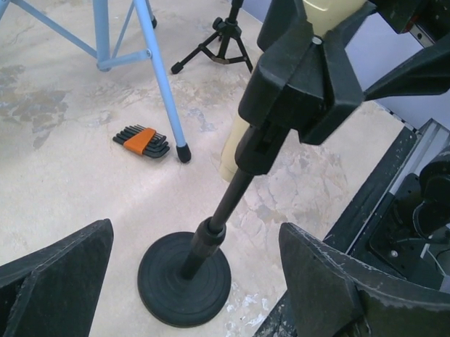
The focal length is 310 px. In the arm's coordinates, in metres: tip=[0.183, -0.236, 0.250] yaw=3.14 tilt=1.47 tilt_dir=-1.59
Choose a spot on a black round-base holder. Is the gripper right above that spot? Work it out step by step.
Black round-base holder: pixel (182, 301)
Going straight down, the gripper lands at: (157, 325)
Error right in the picture ≈ 0.024 m
Error up in the picture ≈ 0.023 m
Picture right, in the arm's axes = (cos(yaw), sin(yaw)) = (cos(3.14), sin(3.14)) = (-1.000, 0.002)
Picture up, in the arm's axes = (-sin(yaw), cos(yaw)) = (-0.002, -1.000)
Move = error right * picture right + error up * picture up = 0.024 * (-1.000, 0.002) + 0.023 * (-0.002, -1.000) = (-0.024, -0.023) m
Goal = tip + move = (0.183, -0.236) + (-0.024, -0.023) = (0.159, -0.259) m
Distance to move = sqrt((-0.024)^2 + (-0.023)^2) = 0.033 m
Lined up (within 0.02 m)? 0.033 >= 0.02, so no
